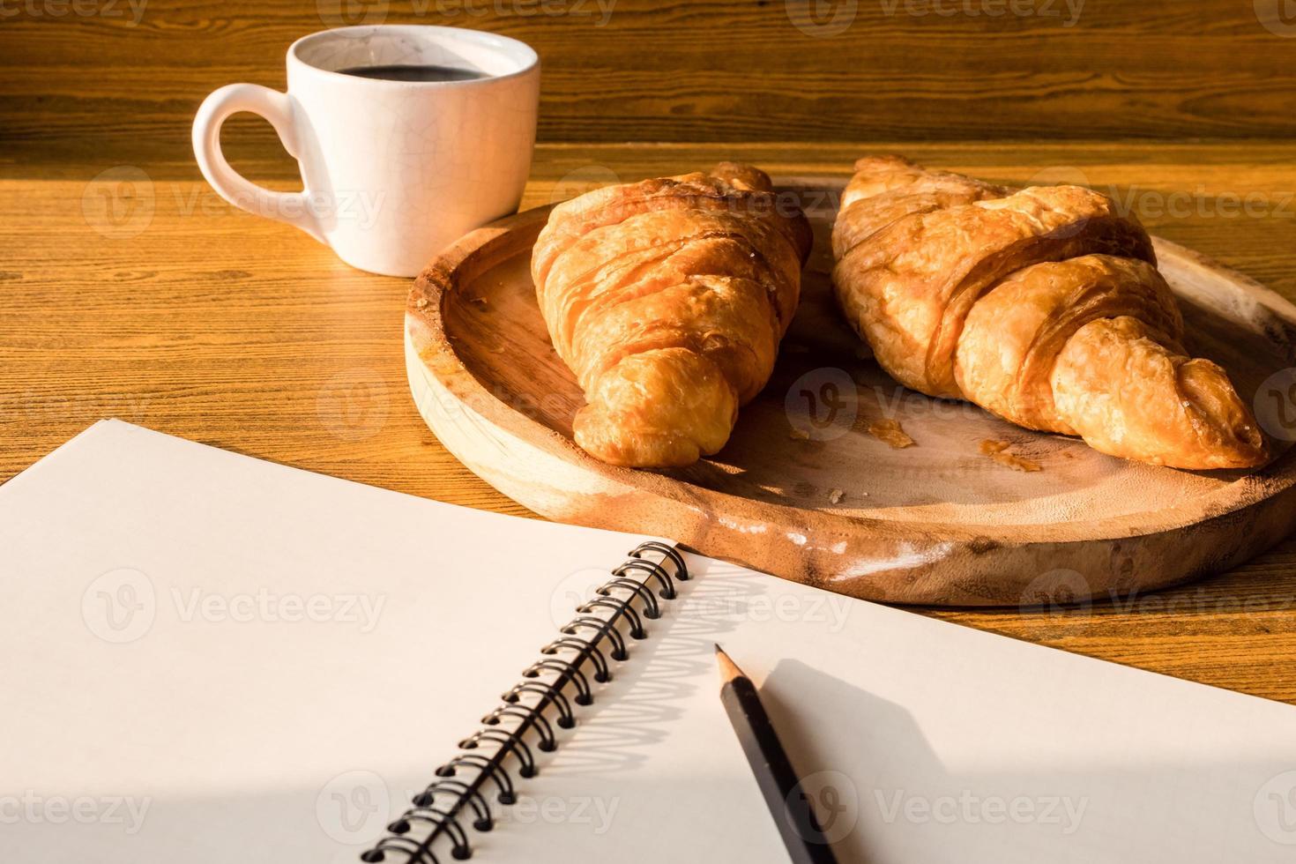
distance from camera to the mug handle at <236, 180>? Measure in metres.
0.599 m
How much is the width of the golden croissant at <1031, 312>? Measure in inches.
2.7 in
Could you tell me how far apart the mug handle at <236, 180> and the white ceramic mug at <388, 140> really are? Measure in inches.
2.1 in
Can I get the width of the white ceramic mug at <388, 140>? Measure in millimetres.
109 mm
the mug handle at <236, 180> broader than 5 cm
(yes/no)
no
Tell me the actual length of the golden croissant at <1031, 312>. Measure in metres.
0.138 m
